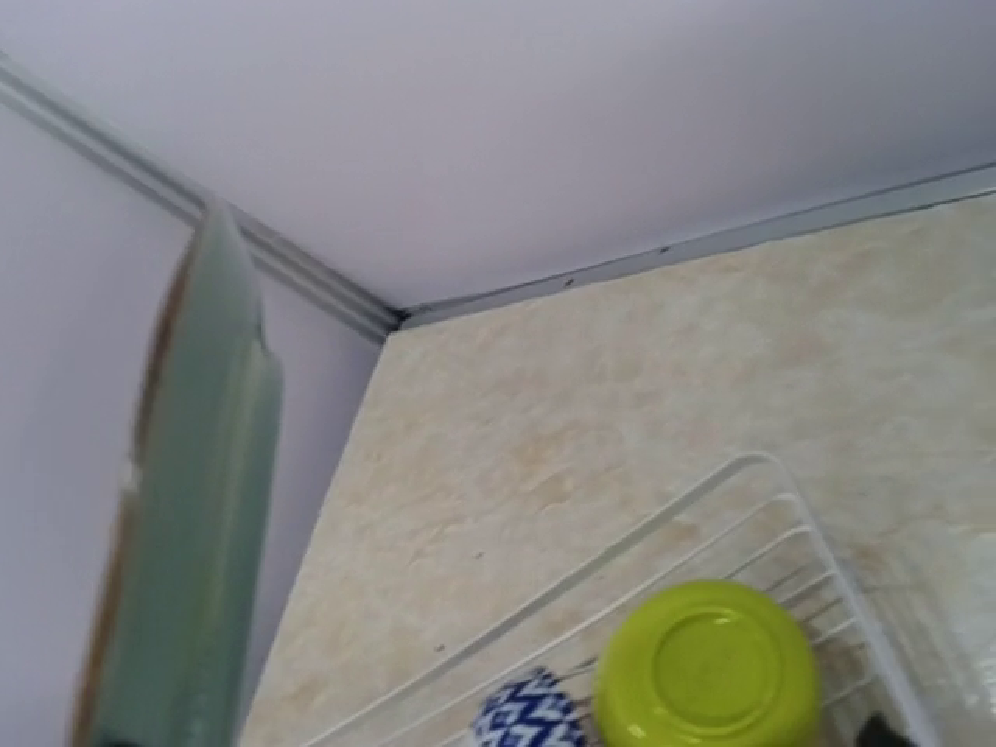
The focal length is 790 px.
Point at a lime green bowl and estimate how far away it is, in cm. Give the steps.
Pixel: (710, 665)
Edge pixels: (599, 663), (816, 663)
Span in the image = 816 - 599 = 217 px
Real span ≈ 9.9 cm
Depth = focal length × real span / span in the image = 790 × 9.9 / 217 = 36.0 cm
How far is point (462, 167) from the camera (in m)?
0.646
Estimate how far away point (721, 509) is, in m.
0.481
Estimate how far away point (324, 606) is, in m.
0.744
